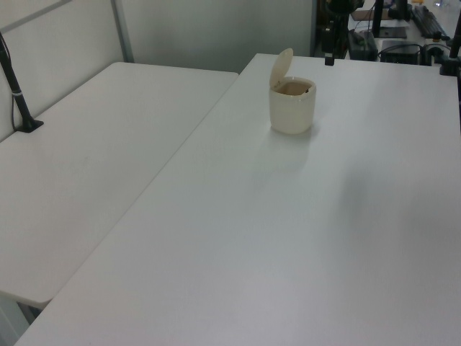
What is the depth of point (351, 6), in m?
0.962
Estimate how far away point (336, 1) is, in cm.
94.8
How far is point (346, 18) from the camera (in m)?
1.008
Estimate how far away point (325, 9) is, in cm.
97.3
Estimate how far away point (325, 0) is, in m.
0.959
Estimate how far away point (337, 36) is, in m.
1.001
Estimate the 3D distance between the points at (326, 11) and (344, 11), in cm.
3.9
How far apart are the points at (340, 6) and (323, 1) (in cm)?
3.9
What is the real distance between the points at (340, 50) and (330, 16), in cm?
12.6
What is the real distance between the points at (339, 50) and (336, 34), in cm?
8.2
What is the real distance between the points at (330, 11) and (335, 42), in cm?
7.1
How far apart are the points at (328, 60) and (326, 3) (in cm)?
13.0
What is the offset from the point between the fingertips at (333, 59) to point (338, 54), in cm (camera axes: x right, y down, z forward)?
1.6, -1.7, 1.6
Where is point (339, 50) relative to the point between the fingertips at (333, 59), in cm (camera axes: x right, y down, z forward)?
1.8, -2.5, 0.8
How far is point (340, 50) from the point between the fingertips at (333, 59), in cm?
3.2
